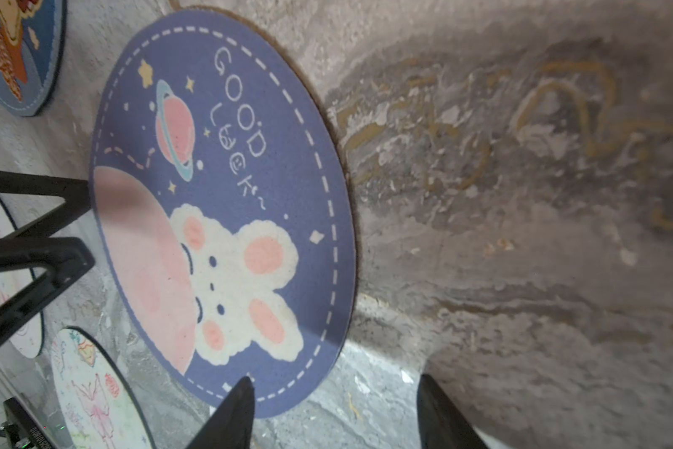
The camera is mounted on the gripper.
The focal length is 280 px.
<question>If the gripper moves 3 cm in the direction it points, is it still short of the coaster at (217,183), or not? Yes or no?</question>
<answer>yes</answer>
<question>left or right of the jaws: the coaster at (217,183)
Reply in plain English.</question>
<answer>Left for the coaster at (217,183).</answer>
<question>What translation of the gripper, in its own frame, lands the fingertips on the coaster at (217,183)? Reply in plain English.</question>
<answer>Move the gripper 5.5 cm left, 5.0 cm up and 5.6 cm forward.</answer>
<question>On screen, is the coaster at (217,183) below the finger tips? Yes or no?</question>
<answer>No.</answer>
